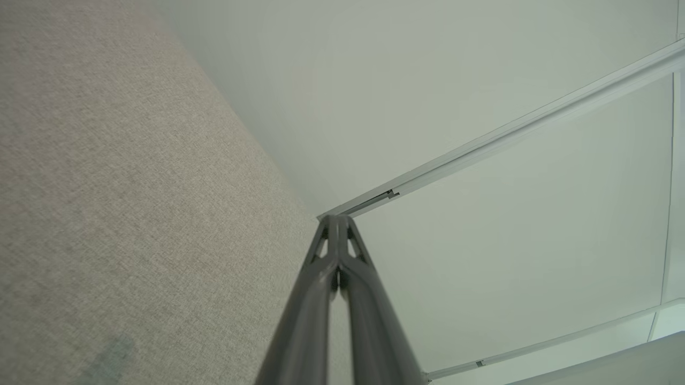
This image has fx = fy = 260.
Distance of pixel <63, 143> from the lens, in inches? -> Approximately 5.6 in.
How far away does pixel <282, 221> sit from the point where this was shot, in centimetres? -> It's about 31.0 cm away.
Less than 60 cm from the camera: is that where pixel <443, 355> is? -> No.
